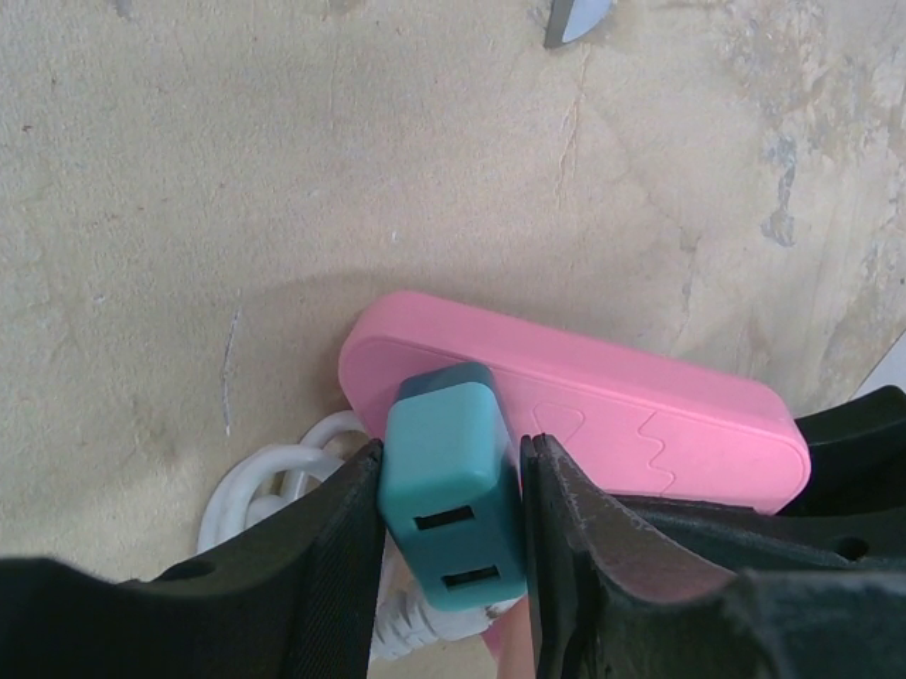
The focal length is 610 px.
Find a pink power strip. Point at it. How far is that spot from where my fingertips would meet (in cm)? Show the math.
Where the fingertips would meet: at (466, 445), depth: about 14.8 cm
Pink power strip: at (675, 430), depth: about 16.4 cm
Ahead = object depth - fingertip depth = 16.4 - 14.8 = 1.6 cm
Right of the fingertips: about 5.6 cm
Down from the fingertips: about -0.1 cm
Straight-line distance = sqrt(ahead^2 + right^2 + down^2) = sqrt(1.6^2 + 5.6^2 + (-0.1)^2) = 5.8 cm
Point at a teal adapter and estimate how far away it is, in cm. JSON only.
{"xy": [450, 502], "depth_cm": 12.5}
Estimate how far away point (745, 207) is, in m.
0.303
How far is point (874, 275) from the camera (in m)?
0.395
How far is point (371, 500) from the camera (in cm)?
11.6
